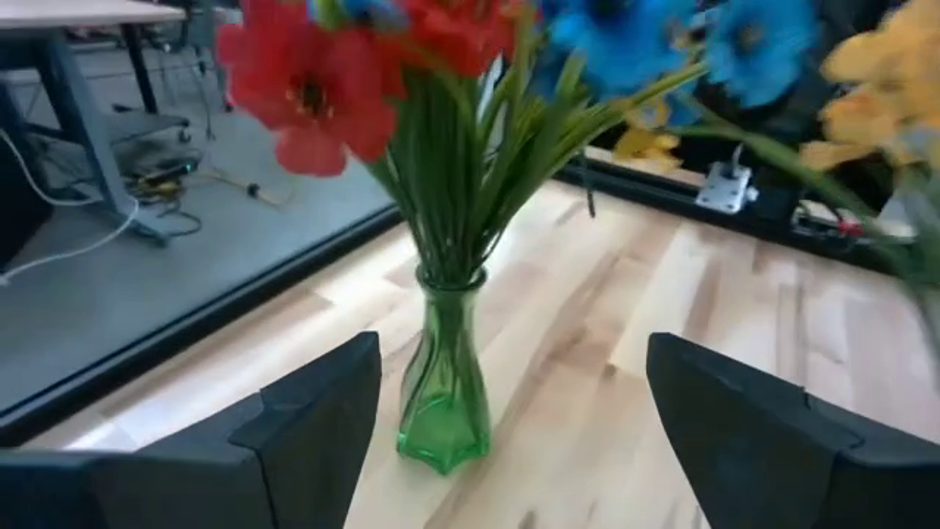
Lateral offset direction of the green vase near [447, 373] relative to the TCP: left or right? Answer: left
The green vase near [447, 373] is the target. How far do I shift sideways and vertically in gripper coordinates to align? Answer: left: 2.6 centimetres; down: 9.1 centimetres
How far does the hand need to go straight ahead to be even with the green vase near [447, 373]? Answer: 13.5 centimetres
